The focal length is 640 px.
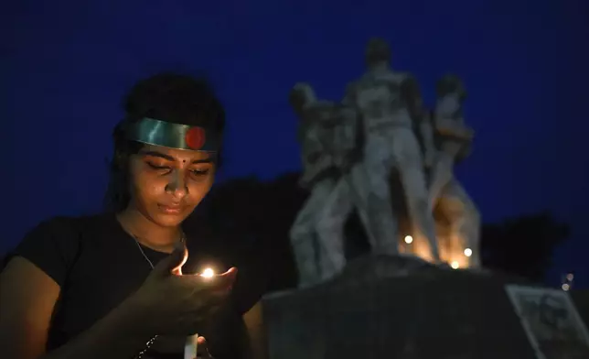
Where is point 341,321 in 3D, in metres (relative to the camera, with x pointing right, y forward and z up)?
(0.59, 8.06, -1.78)

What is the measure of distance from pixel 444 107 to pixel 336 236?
3.25 m

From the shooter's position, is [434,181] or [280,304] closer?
[280,304]

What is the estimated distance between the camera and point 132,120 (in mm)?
1945

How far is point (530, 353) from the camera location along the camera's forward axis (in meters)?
6.86

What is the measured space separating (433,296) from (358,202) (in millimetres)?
4090

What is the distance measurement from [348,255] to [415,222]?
80.2 inches

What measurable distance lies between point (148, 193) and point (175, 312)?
46 cm

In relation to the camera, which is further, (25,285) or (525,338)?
(525,338)

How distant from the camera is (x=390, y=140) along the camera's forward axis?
37.7 ft

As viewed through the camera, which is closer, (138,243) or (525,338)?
(138,243)

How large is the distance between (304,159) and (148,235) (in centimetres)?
1064

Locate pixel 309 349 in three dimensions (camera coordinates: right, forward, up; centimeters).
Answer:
(18, 786, -207)

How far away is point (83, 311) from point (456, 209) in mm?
11056

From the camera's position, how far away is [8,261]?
1720mm

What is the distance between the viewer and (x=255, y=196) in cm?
2641

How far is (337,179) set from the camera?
485 inches

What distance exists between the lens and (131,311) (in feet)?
5.11

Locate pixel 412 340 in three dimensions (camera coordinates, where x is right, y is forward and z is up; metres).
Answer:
(1.36, 7.46, -1.86)

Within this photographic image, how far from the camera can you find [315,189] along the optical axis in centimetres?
1251

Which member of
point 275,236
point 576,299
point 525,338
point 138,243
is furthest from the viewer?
point 275,236

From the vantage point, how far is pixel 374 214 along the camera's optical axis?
11422mm

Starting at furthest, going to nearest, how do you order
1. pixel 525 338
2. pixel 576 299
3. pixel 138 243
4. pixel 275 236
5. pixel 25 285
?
pixel 275 236
pixel 576 299
pixel 525 338
pixel 138 243
pixel 25 285
